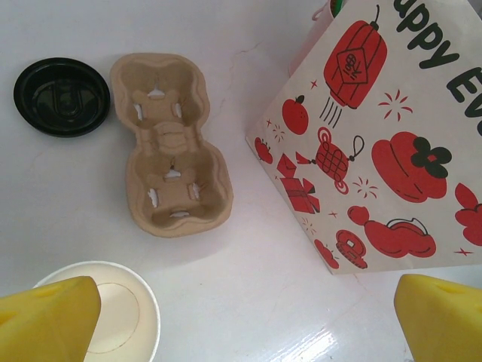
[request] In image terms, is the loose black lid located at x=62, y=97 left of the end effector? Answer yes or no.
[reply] yes
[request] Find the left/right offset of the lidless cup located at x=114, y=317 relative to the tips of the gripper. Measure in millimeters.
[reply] 122 millimeters to the left
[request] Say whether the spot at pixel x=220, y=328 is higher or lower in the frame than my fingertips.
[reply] lower
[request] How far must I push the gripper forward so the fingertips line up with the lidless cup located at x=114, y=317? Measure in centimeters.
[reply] 12.3 centimeters
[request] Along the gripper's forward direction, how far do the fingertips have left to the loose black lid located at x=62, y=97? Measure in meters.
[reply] 0.265 meters
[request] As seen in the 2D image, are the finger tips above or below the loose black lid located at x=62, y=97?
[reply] below
